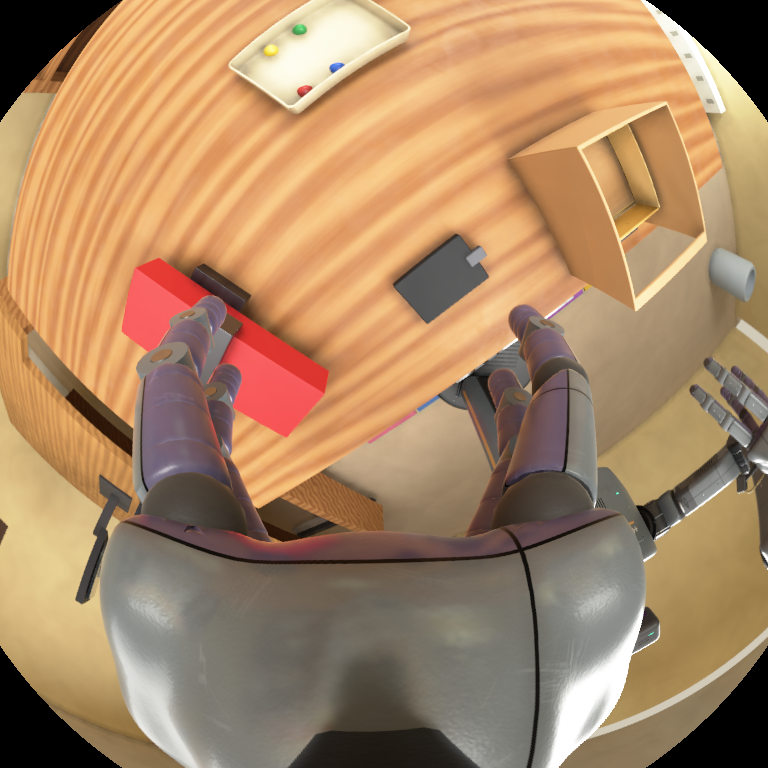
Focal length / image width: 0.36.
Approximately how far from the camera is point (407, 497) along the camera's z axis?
2.338 meters

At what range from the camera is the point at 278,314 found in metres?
0.407

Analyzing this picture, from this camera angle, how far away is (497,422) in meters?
0.141

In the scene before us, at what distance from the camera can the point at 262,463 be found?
0.615 metres

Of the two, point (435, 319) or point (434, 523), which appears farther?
point (434, 523)

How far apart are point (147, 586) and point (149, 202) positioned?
0.526 meters

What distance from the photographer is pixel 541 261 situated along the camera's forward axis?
0.369 m

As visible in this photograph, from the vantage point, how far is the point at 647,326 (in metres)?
1.412

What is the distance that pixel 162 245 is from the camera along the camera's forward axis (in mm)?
313

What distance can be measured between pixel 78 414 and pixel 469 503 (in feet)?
9.959

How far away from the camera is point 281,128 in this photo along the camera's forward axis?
9.59 inches

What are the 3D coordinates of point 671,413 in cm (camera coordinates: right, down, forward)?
(301.4, 30.9, 181.4)

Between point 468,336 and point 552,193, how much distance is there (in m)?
0.264

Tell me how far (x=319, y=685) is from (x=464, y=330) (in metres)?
0.462

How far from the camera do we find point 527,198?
0.311 metres

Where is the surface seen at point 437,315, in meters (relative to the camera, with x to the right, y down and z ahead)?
(0.080, -0.102, 0.404)

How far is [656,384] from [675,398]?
57.7cm

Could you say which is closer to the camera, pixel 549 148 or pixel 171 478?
pixel 171 478

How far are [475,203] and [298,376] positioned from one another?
349 mm

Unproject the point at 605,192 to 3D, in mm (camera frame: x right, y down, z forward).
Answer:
(368, -318, 282)

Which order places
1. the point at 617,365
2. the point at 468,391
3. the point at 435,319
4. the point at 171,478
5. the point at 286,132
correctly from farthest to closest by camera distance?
the point at 617,365 → the point at 468,391 → the point at 435,319 → the point at 286,132 → the point at 171,478

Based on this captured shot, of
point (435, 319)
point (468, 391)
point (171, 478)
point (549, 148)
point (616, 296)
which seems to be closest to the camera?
point (171, 478)

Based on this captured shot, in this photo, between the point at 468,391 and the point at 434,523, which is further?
the point at 434,523
